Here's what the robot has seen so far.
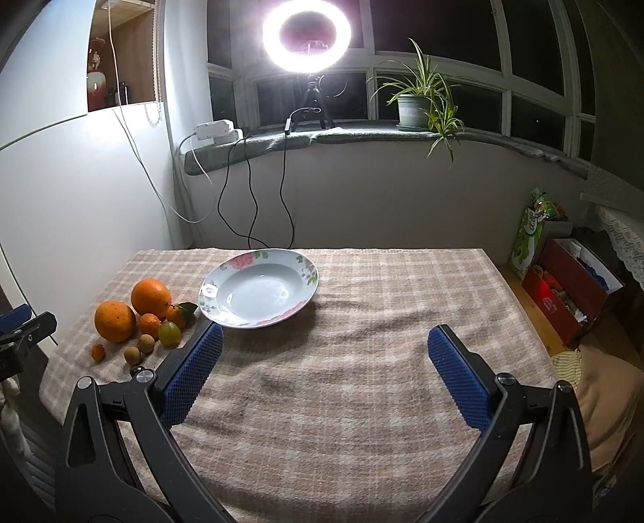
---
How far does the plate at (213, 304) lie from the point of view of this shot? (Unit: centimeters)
32.3 cm.
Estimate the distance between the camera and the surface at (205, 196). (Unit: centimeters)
72.7 cm.
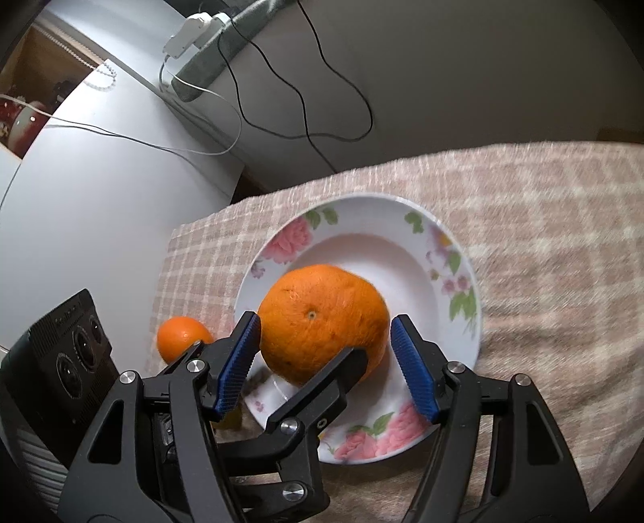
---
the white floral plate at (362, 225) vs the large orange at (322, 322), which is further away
The white floral plate.
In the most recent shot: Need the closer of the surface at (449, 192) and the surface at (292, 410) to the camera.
The surface at (292, 410).
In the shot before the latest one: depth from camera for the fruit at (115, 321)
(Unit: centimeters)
25.9 cm.
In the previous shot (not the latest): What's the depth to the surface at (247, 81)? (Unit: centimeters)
112.0 cm.
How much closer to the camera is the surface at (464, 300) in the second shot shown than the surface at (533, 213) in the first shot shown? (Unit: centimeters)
48.3 cm.
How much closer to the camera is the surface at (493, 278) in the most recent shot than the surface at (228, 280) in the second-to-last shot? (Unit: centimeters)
24.4 cm.
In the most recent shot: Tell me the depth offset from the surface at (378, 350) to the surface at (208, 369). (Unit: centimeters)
-4.8 cm.
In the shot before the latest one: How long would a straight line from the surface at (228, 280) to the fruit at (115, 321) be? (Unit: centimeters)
20.2 cm.
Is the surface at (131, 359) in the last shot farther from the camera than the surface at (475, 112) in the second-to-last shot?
No.
